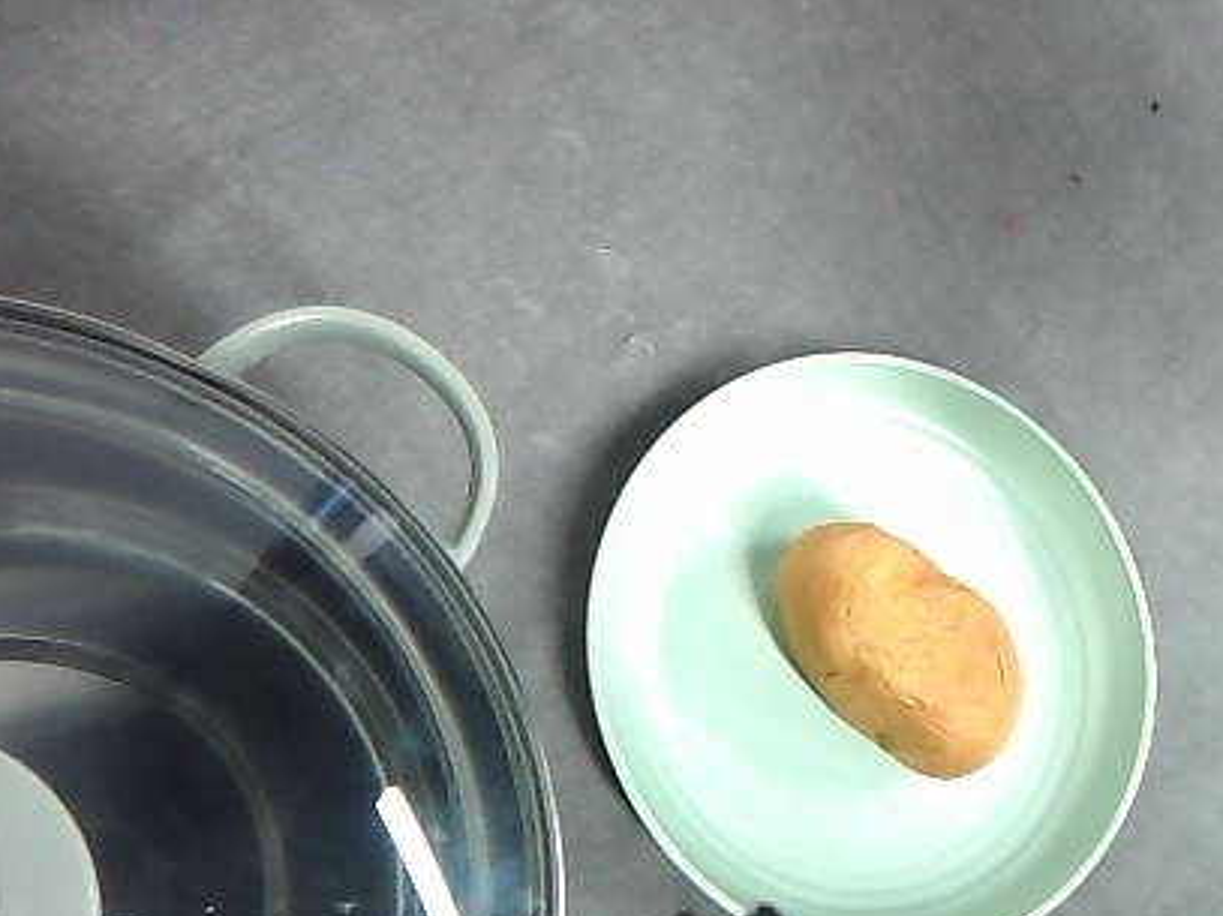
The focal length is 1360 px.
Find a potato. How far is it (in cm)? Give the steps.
Location: (902, 650)
Edges: (783, 561), (1011, 732)
Apparent size = sqrt((1011 - 783)**2 + (732 - 561)**2) = 285 px
Actual size ~ 9.3 cm
Depth = focal length * actual size / apparent size = 1360 * 9.3 / 285 = 44.4 cm
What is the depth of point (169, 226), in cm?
42.7
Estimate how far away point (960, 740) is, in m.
0.438
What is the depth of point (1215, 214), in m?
0.561
